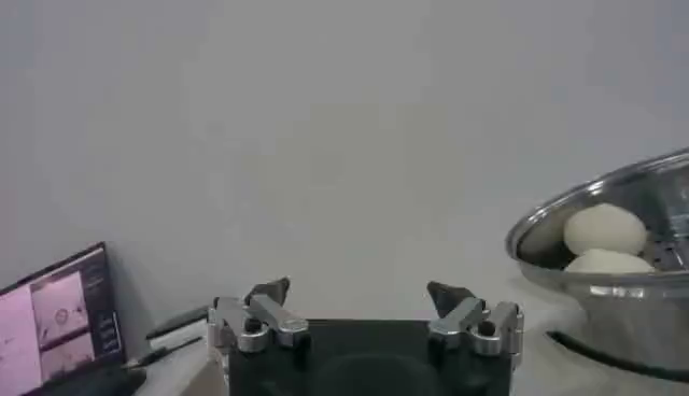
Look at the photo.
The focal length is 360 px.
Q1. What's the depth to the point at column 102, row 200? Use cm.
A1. Roughly 76 cm from the viewpoint.

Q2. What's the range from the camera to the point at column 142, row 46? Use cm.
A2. It's about 71 cm away.

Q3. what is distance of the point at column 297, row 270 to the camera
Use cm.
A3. Close to 71 cm.

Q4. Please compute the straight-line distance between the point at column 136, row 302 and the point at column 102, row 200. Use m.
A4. Somewhere around 0.23 m.

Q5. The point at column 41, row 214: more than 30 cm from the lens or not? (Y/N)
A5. Y

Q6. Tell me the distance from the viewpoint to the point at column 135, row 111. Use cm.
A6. Around 73 cm.

